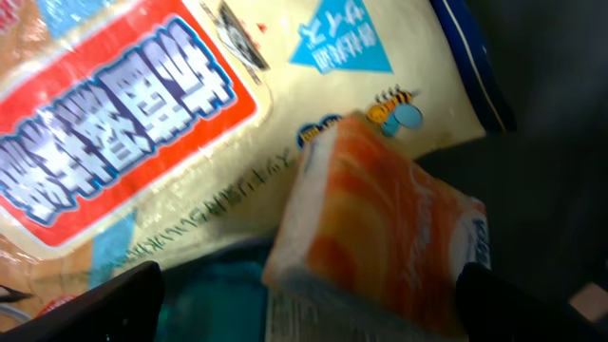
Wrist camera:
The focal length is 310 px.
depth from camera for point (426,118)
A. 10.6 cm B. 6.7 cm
A
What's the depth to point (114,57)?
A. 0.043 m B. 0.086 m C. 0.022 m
B
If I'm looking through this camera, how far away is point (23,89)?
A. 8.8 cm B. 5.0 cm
A
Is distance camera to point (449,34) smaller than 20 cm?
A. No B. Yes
B
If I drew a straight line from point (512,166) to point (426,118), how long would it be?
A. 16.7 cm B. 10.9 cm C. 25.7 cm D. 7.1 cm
D
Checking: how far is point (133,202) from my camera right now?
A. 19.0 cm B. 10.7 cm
B
